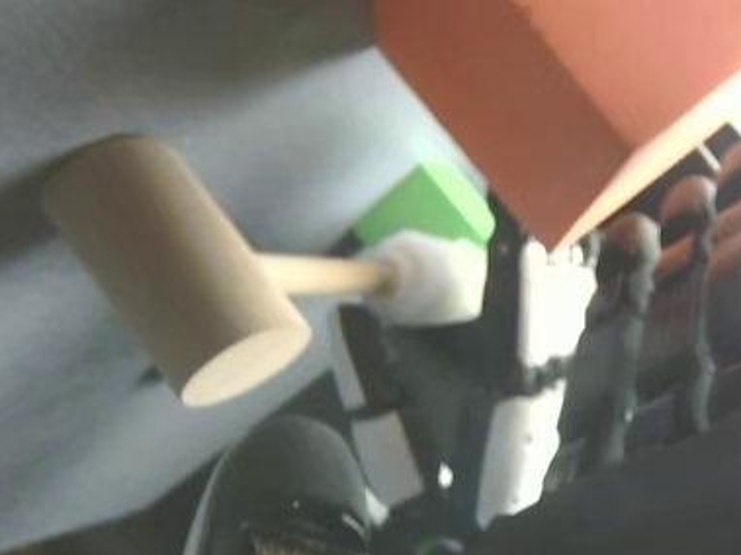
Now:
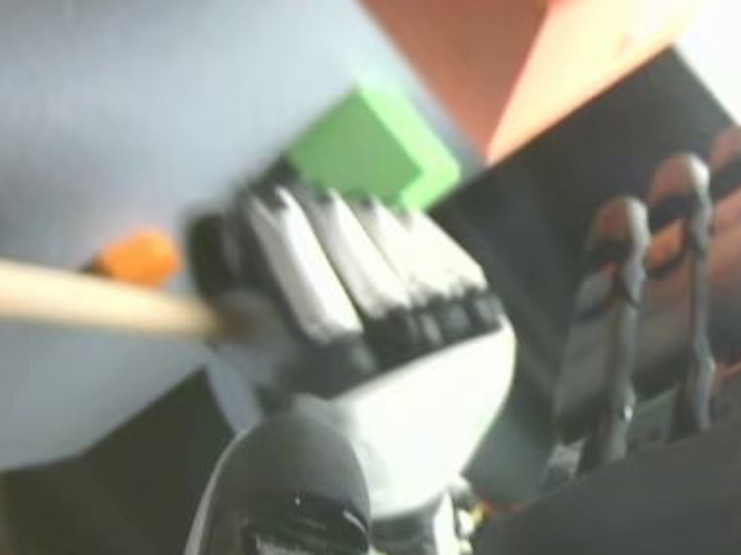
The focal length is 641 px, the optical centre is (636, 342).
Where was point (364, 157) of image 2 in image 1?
[426, 230]
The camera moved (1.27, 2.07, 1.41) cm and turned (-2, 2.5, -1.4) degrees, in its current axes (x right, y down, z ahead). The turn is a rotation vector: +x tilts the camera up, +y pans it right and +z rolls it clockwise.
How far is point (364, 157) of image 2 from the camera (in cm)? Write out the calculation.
In image 1: (426, 230)
Lens distortion: small
With the camera's turn undone = (426, 230) rotated by (2, -2.5, 1.4) degrees = (396, 199)
Disparity in y = 199 - 157 = 42 px
Pixels from centre = 199 - 342 = -143 px
Depth = (focal length * move down - pixels from centre * move ahead) / disparity = (641 * 2.07 - (-143) * 1.41) / 42 = (1326.87 - (-201.63)) / 42 = 1528.5 / 42 = 36.4 cm
